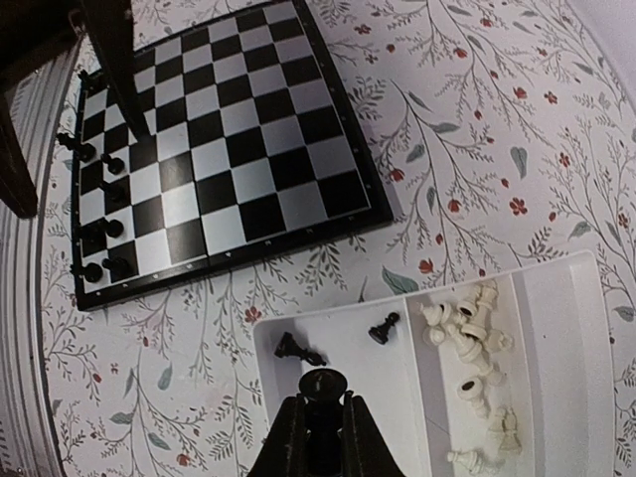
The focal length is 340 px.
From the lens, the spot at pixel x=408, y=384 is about 0.227m away.
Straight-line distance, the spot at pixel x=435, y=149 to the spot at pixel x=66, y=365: 0.400m.
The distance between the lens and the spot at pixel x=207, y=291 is 0.257m.
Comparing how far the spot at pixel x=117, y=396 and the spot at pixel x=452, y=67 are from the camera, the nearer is the spot at pixel x=117, y=396.
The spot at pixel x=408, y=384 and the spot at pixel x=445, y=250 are 0.105m apart.
